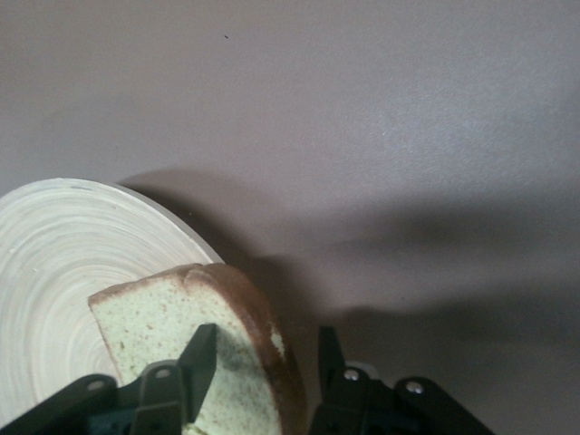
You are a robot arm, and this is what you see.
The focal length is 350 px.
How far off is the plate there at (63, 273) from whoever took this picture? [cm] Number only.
25.8

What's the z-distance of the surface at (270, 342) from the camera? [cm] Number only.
15.0

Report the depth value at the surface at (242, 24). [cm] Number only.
20.4

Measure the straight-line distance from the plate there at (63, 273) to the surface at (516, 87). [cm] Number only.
30.6

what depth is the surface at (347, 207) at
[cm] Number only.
19.1

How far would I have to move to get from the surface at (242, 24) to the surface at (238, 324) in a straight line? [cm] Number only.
16.8

